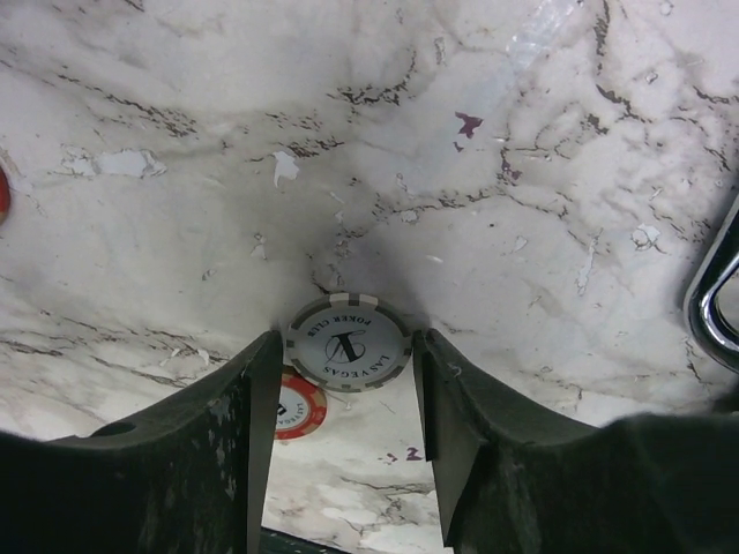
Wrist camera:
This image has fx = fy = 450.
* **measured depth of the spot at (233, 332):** 15.0 centimeters
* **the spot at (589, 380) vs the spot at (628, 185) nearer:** the spot at (628, 185)
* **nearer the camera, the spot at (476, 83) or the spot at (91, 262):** the spot at (476, 83)
